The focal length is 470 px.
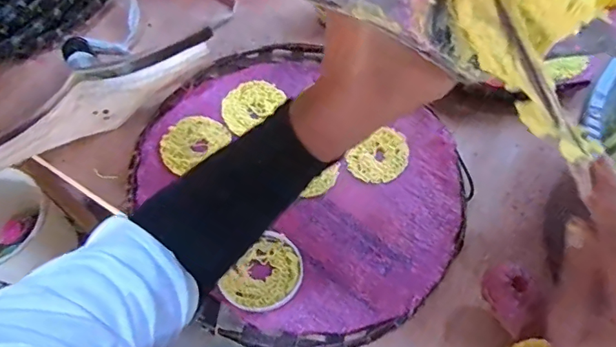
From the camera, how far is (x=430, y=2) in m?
0.213

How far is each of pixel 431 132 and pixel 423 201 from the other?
3.79 inches

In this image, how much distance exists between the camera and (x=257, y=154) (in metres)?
0.365

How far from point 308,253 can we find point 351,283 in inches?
2.17

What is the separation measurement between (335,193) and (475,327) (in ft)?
0.686

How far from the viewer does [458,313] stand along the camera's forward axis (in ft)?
1.624

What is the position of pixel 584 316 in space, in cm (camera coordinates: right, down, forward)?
(13.8, 7.1, 23.2)

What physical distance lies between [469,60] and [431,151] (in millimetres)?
358

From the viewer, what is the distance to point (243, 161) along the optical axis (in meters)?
0.366

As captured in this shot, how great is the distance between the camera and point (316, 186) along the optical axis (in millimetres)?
549

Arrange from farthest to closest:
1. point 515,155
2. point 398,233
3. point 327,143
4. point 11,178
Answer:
point 11,178 > point 515,155 > point 398,233 > point 327,143

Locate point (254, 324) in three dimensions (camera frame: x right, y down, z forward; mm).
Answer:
(-54, 152, 477)

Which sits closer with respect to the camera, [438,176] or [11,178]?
[438,176]

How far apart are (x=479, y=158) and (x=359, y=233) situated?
19.3cm

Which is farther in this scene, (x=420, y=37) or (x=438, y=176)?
(x=438, y=176)

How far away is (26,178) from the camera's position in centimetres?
110.3

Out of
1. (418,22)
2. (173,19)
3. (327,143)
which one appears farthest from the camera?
(173,19)

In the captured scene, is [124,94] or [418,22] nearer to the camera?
[418,22]

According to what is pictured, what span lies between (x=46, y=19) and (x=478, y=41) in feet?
1.955

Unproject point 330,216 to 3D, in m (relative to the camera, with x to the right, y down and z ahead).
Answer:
(0.025, 0.049, 0.532)

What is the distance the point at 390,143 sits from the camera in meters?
0.574

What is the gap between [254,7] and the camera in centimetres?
67.0

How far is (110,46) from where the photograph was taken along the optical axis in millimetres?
631
